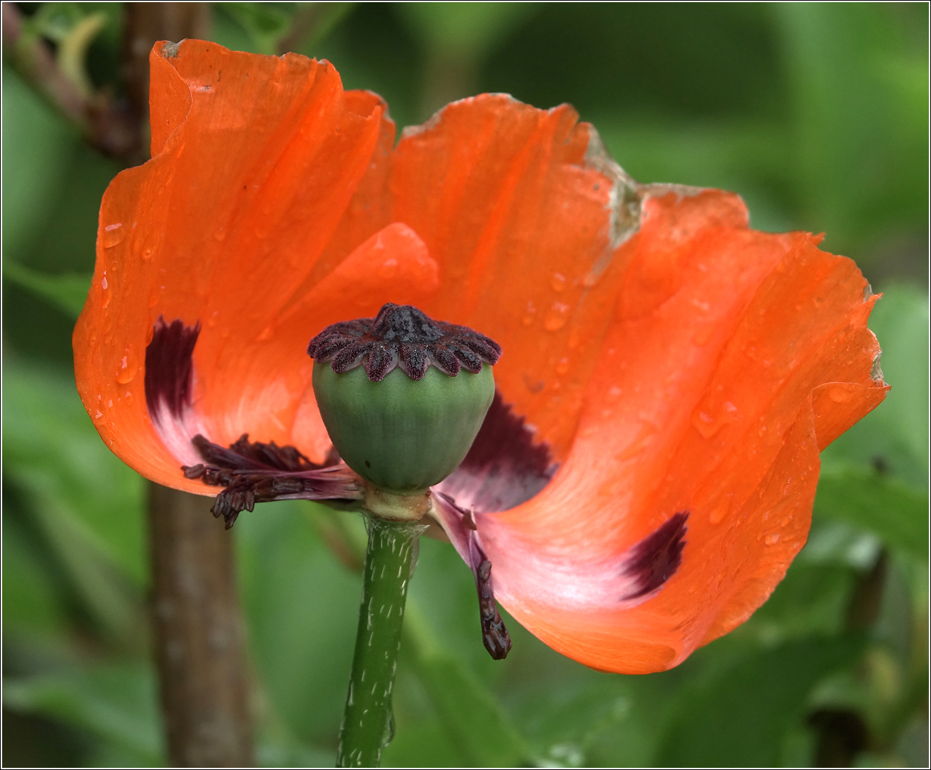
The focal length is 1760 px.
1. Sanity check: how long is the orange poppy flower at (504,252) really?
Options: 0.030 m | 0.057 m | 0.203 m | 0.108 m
0.108 m
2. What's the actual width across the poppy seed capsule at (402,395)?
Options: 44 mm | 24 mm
24 mm
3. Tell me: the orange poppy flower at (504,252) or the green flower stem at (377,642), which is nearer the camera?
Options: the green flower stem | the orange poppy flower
the green flower stem
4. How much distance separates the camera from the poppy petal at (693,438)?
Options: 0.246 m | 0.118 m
0.246 m
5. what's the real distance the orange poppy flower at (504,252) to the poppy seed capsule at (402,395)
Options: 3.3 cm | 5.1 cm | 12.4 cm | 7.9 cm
5.1 cm
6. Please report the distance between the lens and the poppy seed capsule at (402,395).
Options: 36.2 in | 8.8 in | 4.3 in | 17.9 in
8.8 in
